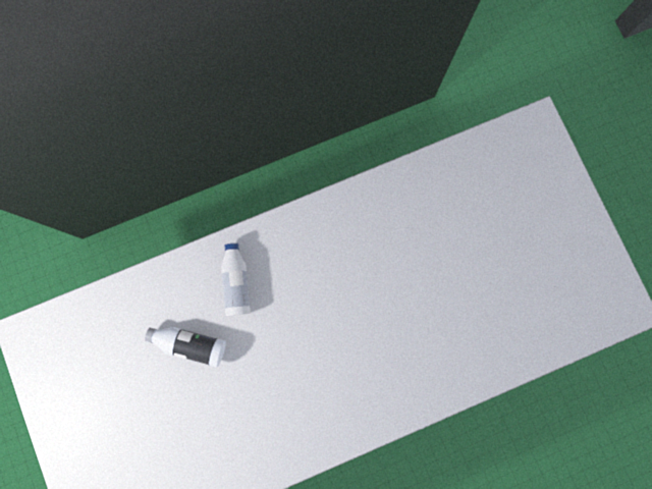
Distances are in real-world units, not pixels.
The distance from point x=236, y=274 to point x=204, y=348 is 16.0 cm.
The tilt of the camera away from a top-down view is 8 degrees.
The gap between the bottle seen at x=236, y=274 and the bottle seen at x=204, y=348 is 4.8 cm.
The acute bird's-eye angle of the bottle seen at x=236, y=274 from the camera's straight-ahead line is 7 degrees.
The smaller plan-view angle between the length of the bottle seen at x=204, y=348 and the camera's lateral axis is 15 degrees.
